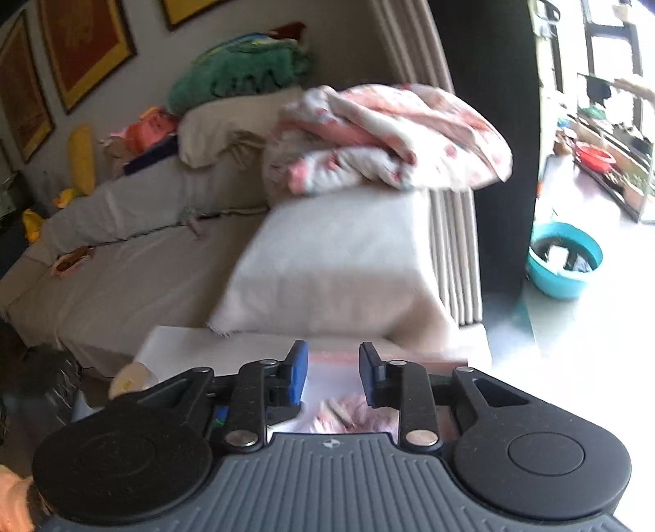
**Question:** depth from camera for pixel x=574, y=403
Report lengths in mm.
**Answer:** 657 mm

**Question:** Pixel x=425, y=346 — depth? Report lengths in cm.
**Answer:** 34.9 cm

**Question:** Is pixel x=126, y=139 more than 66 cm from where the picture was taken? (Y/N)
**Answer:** Y

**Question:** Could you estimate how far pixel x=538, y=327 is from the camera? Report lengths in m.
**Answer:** 0.891 m

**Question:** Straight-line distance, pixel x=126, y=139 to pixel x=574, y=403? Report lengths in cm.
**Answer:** 202.2 cm

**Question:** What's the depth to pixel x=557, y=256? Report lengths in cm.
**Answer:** 100.7 cm

